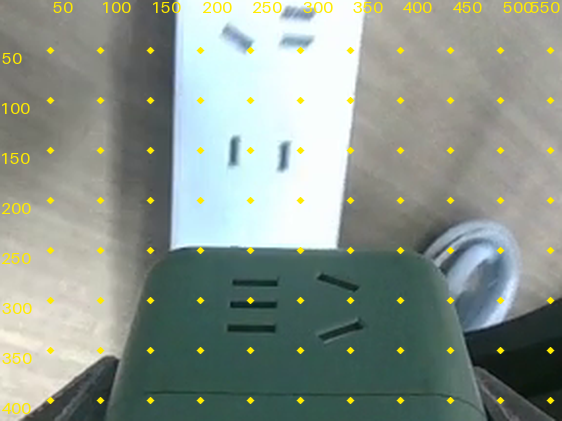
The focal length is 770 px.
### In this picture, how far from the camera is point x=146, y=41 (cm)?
21.1 cm.

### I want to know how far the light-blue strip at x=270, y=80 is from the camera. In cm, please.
20.3 cm.

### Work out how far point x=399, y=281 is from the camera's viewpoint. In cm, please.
12.9 cm.

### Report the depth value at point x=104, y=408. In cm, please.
11.0 cm.

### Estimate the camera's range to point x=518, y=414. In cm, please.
10.6 cm.

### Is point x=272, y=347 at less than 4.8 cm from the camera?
No.

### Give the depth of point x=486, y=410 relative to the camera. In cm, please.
10.7 cm.

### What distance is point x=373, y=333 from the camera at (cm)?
11.7 cm.

